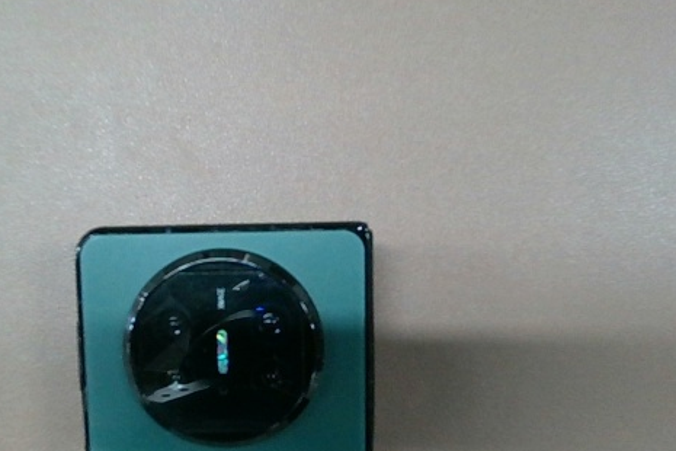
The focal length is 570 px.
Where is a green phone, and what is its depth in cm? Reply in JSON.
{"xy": [226, 424], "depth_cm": 12.7}
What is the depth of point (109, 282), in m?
0.129
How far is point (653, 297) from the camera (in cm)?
16.0
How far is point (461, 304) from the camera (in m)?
0.161
